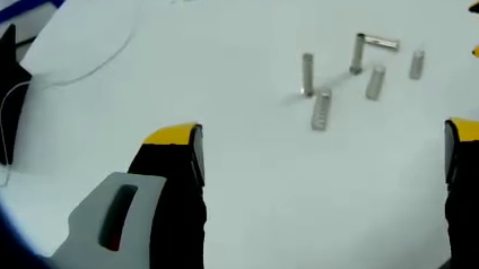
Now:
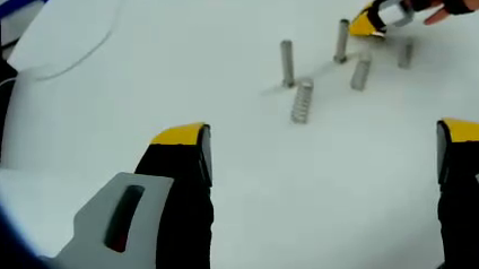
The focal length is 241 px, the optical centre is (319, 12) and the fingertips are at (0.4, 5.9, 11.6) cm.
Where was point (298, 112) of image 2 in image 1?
[317, 120]
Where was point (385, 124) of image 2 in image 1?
[398, 131]
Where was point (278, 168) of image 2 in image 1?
[297, 173]
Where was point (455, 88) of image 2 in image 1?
[463, 96]
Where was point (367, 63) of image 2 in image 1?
[381, 74]
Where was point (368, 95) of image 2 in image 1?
[382, 104]
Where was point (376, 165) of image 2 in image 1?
[389, 168]
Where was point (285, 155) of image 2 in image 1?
[304, 160]
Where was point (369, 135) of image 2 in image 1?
[383, 140]
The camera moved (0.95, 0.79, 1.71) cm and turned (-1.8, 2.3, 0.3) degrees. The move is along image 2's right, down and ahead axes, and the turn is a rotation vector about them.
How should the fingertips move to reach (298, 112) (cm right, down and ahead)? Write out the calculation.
In image 1: (317, 120)
Lens distortion: too large to triangulate
Depth by eye ~ 22.5 cm
Right of the camera ~ -2.1 cm
Down from the camera ~ 10.0 cm
From the fingertips = (right, down, depth) - fingertips = (-2.1, 10.0, 22.5) - (0.4, 5.9, 11.6) = (-2.5, 4.1, 10.9) cm
If I closed now, would that point be between the fingertips? no
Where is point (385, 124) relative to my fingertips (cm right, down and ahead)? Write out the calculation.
In image 1: (398, 131)
Lens distortion: too large to triangulate
Depth by eye ~ 21.6 cm
Right of the camera ~ 6.6 cm
Down from the camera ~ 11.2 cm
From the fingertips = (right, down, depth) - fingertips = (6.6, 11.2, 21.6) - (0.4, 5.9, 11.6) = (6.2, 5.3, 10.0) cm
If I closed now, would that point be between the fingertips? no
